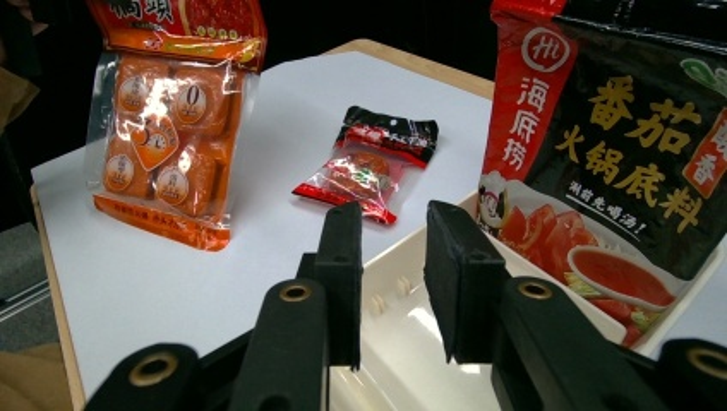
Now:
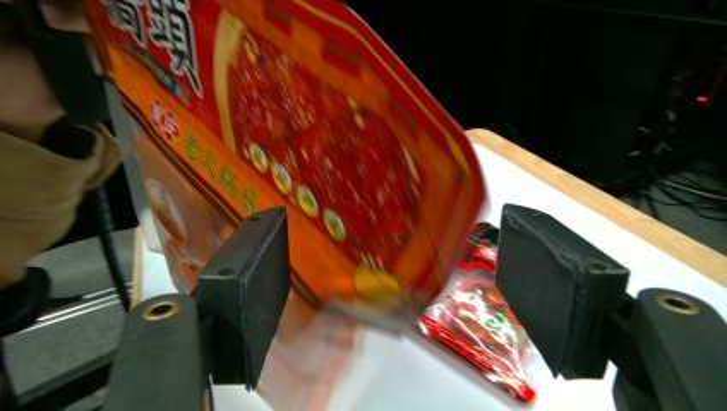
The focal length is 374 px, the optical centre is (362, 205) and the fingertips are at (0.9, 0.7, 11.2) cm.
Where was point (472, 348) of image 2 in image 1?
[345, 198]
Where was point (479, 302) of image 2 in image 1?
[349, 164]
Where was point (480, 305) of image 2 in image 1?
[350, 166]
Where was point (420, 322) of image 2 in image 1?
[304, 190]
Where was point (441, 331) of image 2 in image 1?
[320, 192]
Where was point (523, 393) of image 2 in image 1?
[386, 217]
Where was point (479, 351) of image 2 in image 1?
[351, 199]
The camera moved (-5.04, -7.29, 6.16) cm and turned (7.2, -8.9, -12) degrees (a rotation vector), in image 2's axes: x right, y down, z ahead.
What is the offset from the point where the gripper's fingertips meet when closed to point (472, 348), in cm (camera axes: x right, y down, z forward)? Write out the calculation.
In image 1: (345, 198)
Lens distortion: small
With the camera's turn undone = (345, 198) rotated by (-7.2, 8.9, 12) degrees = (400, 248)
Shift in y = 248 - 348 = -100 px
Pixels from centre = 248 - 205 = 43 px
Depth = (focal length · move down - pixels from centre · move ahead) / shift = (374 · (-7.29) - 43 · 6.16) / (-100) = (-2726.46 - 264.88) / (-100) = -2991.34 / (-100) = 29.9 cm
Right of the camera = (x - centre x) · depth / focal length = (472 - 362) · 29.9 / 374 = 8.8 cm
Down from the camera = (y - centre y) · depth / focal length = (348 - 205) · 29.9 / 374 = 11.4 cm
Offset = (right, down, depth) - fingertips = (8.8, 11.4, 29.9) - (0.9, 0.7, 11.2) = (7.9, 10.7, 18.7) cm
Between the fingers? no
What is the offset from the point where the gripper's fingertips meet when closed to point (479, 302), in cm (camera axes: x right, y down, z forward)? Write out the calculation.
In image 1: (349, 164)
Lens distortion: small
With the camera's turn undone = (349, 164) rotated by (-7.2, 8.9, 12) degrees = (411, 215)
Shift in y = 215 - 302 = -87 px
Pixels from centre = 215 - 205 = 10 px
Depth = (focal length · move down - pixels from centre · move ahead) / shift = (374 · (-7.29) - 10 · 6.16) / (-87) = (-2726.46 - 61.6) / (-87) = -2788.06 / (-87) = 32.0 cm
Right of the camera = (x - centre x) · depth / focal length = (479 - 362) · 32.0 / 374 = 10.0 cm
Down from the camera = (y - centre y) · depth / focal length = (302 - 205) · 32.0 / 374 = 8.3 cm
Offset = (right, down, depth) - fingertips = (10.0, 8.3, 32.0) - (0.9, 0.7, 11.2) = (9.1, 7.6, 20.8) cm
Between the fingers? no
